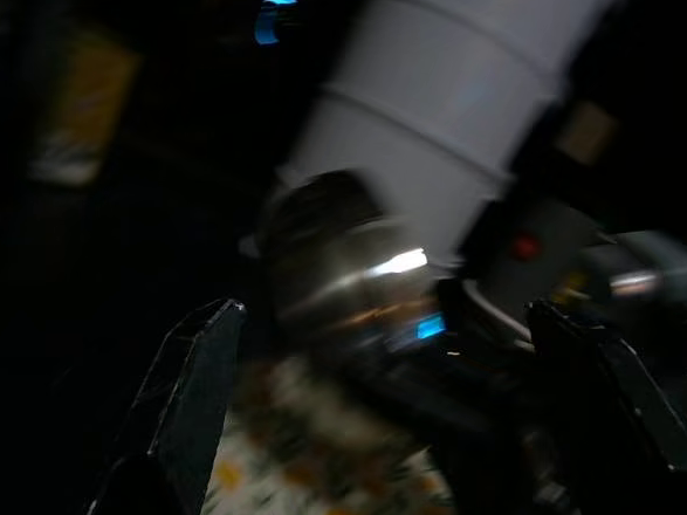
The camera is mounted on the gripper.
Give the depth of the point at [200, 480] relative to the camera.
Roughly 8.0 cm
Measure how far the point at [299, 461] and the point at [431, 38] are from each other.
Roughly 35.1 cm
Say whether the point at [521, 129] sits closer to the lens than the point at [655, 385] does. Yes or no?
No
